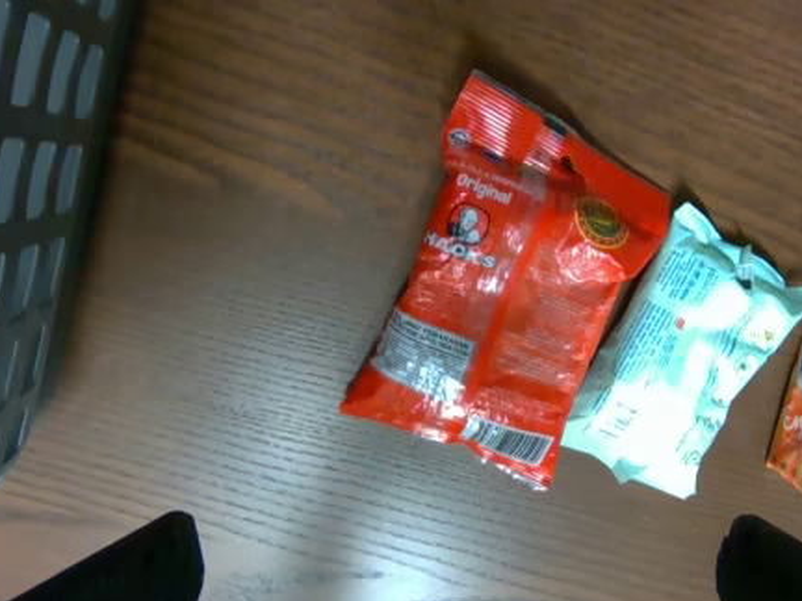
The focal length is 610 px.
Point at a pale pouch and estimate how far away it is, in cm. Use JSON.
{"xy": [713, 316], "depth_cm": 28.4}
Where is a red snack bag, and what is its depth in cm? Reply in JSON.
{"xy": [548, 223], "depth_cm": 25.9}
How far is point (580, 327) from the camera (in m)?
0.273
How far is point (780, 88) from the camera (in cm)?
28.8
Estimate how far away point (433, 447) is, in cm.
31.6
